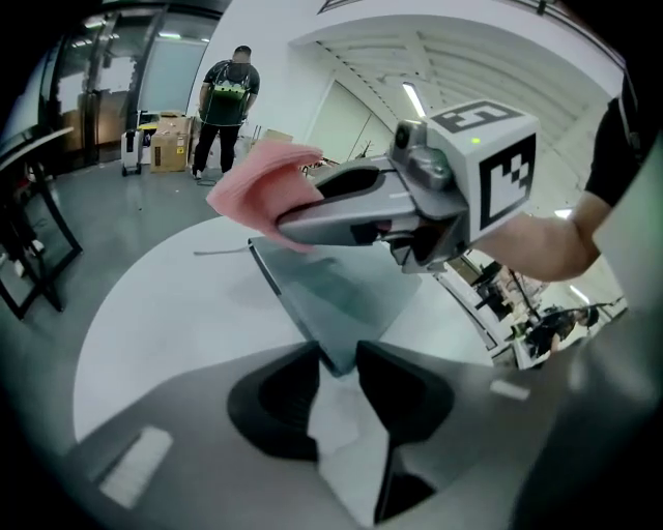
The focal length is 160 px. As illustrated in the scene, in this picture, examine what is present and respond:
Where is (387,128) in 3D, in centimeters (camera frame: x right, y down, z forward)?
(163.1, -438.1, 391.4)

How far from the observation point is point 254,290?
120 millimetres

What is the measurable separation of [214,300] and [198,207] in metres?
1.612

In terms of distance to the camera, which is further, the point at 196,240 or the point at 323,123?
the point at 323,123

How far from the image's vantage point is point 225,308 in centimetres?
9.8

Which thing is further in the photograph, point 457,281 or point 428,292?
point 457,281

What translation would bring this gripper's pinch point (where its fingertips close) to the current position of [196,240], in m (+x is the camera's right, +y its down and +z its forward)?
(-0.147, -0.078, 0.014)

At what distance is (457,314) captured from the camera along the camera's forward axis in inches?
9.63

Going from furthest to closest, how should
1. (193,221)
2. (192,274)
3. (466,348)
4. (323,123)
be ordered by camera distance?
(323,123), (193,221), (466,348), (192,274)

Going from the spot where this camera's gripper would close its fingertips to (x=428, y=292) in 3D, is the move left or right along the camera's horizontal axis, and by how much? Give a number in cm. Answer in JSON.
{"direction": "right", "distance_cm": 15.0}

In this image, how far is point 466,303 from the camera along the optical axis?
87.1 cm

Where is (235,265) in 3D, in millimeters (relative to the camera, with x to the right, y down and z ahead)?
(-92, 0, 127)

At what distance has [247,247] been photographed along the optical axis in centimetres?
14.8

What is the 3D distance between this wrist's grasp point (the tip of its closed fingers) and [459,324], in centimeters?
23.9

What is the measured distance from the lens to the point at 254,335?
0.312ft

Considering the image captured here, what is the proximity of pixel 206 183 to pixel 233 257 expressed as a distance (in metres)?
2.137

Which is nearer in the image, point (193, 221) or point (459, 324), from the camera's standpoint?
point (459, 324)

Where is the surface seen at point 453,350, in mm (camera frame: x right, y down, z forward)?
(158, 116, 168)

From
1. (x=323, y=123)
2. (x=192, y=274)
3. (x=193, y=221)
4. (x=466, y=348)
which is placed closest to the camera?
(x=192, y=274)

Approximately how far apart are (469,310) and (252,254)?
1.259 meters

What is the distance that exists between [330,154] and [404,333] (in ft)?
15.087

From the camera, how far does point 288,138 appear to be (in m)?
2.519

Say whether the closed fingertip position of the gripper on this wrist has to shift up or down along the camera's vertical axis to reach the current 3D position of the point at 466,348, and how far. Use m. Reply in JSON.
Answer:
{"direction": "down", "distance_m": 0.075}

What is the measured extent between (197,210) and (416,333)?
1679mm

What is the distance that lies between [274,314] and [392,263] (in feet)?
0.629

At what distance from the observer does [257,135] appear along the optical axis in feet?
6.412

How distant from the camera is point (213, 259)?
0.120 m
